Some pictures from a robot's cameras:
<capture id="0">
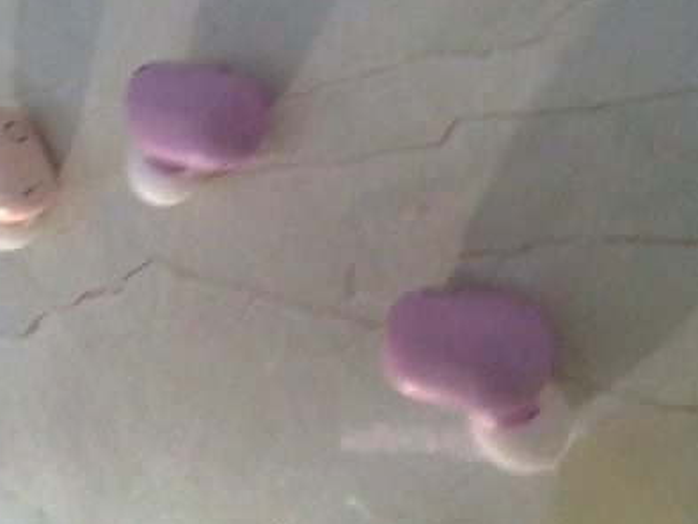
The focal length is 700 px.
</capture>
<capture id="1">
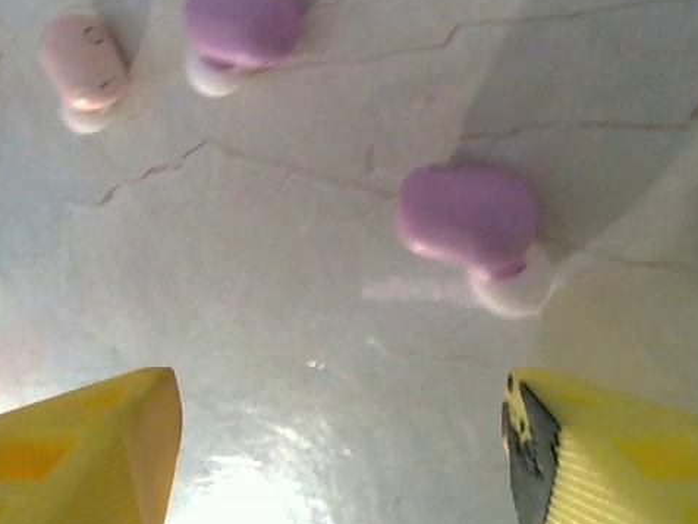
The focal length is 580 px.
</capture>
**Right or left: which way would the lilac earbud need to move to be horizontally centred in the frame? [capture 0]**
left

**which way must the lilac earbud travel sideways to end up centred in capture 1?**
left

